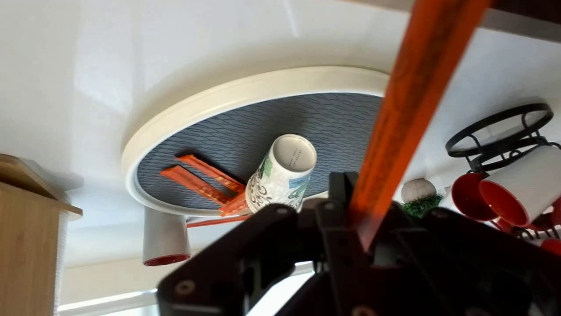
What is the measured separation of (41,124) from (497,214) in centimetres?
64.9

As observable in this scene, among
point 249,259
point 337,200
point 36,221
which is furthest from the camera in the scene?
point 36,221

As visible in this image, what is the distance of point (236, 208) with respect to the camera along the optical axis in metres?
0.580

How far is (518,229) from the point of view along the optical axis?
560mm

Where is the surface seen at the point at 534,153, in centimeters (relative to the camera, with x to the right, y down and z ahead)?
(41.9, -1.0, 53.6)

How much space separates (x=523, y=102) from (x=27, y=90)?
695 mm

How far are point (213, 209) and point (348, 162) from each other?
0.928 ft

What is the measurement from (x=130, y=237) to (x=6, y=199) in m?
0.448

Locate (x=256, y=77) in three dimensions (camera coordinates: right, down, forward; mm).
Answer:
(-26, -81, 319)

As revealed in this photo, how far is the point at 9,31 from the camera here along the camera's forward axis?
234mm

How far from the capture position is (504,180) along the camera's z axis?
1.664 feet

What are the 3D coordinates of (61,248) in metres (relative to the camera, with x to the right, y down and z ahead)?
(-0.315, 0.127, 0.459)

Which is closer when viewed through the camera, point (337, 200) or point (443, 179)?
point (337, 200)

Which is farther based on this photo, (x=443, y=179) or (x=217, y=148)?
(x=443, y=179)

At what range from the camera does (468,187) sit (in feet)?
1.921

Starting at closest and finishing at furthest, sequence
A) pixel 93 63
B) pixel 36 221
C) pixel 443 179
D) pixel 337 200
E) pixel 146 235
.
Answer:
pixel 337 200 < pixel 93 63 < pixel 36 221 < pixel 146 235 < pixel 443 179

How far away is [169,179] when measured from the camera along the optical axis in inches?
18.62

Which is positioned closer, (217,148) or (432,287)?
(432,287)

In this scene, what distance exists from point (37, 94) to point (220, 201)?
1.130 ft

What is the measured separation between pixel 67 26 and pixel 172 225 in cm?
41.9

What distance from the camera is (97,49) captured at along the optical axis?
26.5cm

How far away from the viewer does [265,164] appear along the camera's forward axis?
1.376 ft

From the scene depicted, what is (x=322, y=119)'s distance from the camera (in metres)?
0.404
